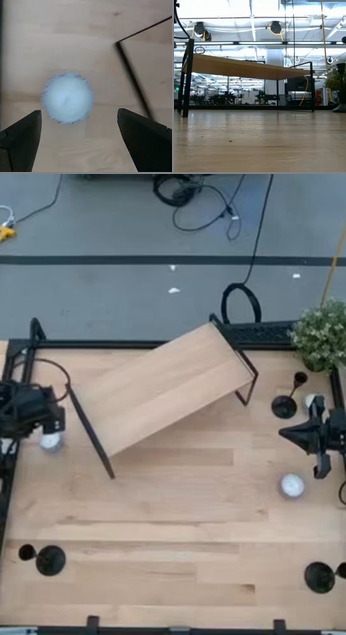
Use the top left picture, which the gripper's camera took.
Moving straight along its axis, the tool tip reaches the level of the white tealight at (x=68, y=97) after 6.6 cm.
